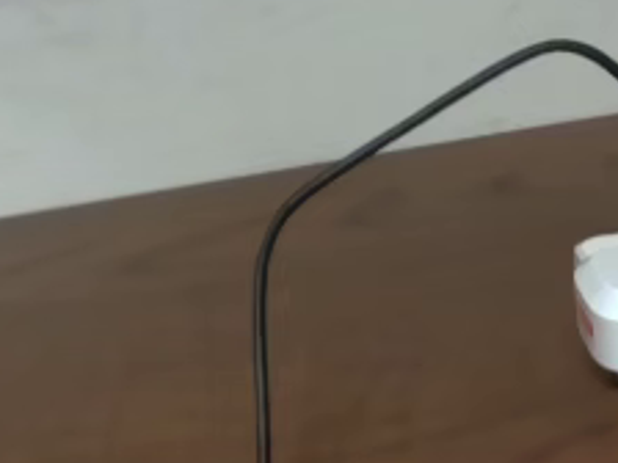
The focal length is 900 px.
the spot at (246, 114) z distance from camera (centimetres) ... 61.3
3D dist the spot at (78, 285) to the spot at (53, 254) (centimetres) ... 5.2
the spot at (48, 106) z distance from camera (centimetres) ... 61.3
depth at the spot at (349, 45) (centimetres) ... 58.9
